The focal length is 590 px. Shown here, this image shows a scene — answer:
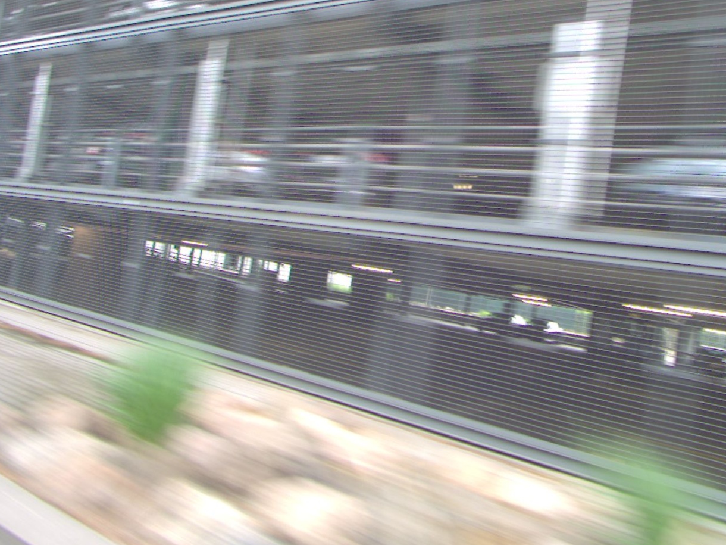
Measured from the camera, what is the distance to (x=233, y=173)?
7937 millimetres

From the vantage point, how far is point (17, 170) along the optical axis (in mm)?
11509

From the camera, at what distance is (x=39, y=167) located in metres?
11.5

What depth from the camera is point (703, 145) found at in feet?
14.3

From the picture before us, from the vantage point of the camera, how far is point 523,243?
527 centimetres

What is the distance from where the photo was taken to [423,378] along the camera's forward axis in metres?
12.4

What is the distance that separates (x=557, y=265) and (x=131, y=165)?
21.5 ft

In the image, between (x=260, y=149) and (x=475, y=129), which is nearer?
(x=475, y=129)

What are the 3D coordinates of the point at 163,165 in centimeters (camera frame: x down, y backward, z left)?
(-145, -881, 277)

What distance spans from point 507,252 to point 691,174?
75.3 inches

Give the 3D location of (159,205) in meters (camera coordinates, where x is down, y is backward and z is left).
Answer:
(-0.90, -8.74, 2.81)

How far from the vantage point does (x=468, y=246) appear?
5619 mm

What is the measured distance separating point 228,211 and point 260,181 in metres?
0.55

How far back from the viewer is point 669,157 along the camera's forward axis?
4.70 metres

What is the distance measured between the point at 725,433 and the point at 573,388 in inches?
151

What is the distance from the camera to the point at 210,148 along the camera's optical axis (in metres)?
8.60

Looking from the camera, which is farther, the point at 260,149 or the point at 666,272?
the point at 260,149

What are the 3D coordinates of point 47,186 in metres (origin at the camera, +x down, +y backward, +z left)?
(-1.39, -10.75, 5.22)

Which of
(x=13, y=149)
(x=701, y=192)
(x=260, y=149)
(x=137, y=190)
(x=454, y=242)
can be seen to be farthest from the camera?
(x=13, y=149)

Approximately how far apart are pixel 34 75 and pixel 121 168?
3637 mm

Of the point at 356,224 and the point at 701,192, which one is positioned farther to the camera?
the point at 356,224

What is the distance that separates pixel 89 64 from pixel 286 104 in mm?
4929

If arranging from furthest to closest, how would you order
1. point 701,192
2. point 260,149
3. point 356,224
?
point 260,149
point 356,224
point 701,192
